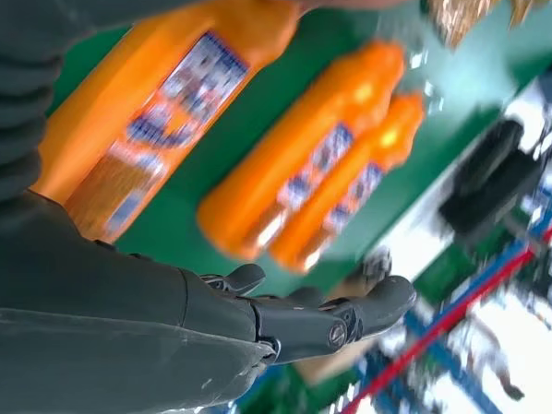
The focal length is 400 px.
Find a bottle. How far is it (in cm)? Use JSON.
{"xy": [269, 185], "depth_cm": 39.3}
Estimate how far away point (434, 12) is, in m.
0.460
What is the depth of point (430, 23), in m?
0.479
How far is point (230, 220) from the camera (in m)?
0.402
